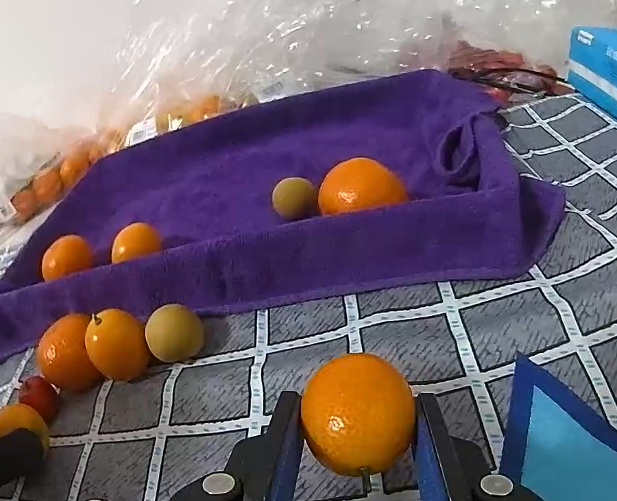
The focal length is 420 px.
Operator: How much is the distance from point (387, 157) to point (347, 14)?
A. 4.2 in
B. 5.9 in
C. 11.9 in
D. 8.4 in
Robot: B
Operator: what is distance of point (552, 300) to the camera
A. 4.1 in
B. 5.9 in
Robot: B
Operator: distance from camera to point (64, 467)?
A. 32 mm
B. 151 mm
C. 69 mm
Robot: B
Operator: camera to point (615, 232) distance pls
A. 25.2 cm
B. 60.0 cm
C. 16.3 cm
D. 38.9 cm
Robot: C
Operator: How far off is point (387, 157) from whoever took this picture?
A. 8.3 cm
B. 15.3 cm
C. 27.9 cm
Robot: C
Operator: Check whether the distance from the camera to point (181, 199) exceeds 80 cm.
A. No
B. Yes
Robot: A
